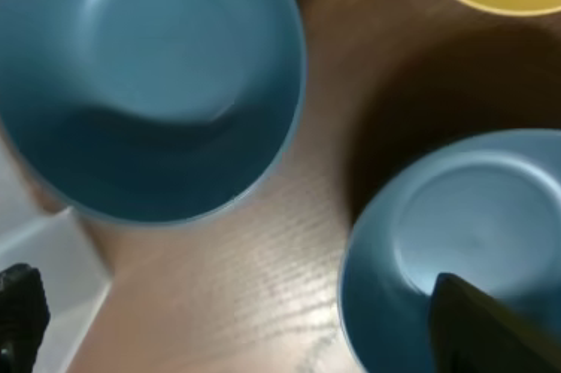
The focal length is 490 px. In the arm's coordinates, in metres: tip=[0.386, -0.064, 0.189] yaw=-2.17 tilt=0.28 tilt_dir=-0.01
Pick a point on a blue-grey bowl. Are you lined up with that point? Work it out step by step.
Blue-grey bowl: at (540, 211)
Going straight down, the gripper lands at: (278, 146)
Gap right in the image ~ 0.148 m
Gap up in the image ~ -0.046 m
Image right, in the arm's axes = (cos(yaw), sin(yaw)) = (cos(-2.17), sin(-2.17)) = (-0.564, -0.826)
Image up, in the arm's axes = (-sin(yaw), cos(yaw)) = (0.826, -0.564)
Move = gap right * image right + gap up * image up = 0.148 * (-0.564, -0.826) + (-0.046) * (0.826, -0.564) = (-0.121, -0.096) m
Goal = tip + move = (0.386, -0.064) + (-0.121, -0.096) = (0.265, -0.160) m
Length of the move = sqrt((-0.121)**2 + (-0.096)**2) = 0.154 m
Lined up (within 0.02 m)? 0.154 >= 0.02, so no
